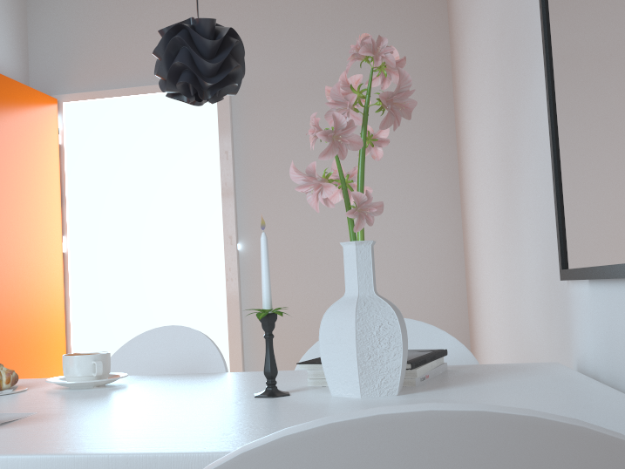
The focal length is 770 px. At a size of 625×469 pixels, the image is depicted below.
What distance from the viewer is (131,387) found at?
1441mm

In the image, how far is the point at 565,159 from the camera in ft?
4.87

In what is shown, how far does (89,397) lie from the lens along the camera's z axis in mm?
1322

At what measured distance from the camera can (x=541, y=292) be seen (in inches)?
73.1

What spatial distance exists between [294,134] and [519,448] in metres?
3.57

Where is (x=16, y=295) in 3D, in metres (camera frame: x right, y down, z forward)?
(-1.39, 0.28, 3.53)

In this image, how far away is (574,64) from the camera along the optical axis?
4.51ft

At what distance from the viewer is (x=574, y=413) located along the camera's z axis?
97 cm

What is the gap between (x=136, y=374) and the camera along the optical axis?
1.87 m

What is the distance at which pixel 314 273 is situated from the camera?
3.89 m

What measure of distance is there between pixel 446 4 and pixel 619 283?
116 inches

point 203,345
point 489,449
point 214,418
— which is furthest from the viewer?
point 203,345

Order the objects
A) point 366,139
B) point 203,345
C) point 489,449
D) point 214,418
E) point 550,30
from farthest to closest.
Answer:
point 203,345
point 550,30
point 366,139
point 214,418
point 489,449

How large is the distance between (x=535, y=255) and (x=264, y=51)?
244 centimetres

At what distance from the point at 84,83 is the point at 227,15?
2.79ft

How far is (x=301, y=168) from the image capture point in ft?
12.9

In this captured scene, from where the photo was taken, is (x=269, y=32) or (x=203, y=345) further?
(x=269, y=32)

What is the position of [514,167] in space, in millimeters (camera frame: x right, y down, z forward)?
(543, -180, 2140)

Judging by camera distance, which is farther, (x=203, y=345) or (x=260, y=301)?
(x=260, y=301)

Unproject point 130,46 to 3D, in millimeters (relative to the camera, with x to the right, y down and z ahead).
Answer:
(-973, -1004, 4076)

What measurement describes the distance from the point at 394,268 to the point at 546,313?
6.71ft

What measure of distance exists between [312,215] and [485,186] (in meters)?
1.25

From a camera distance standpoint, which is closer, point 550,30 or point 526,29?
point 550,30
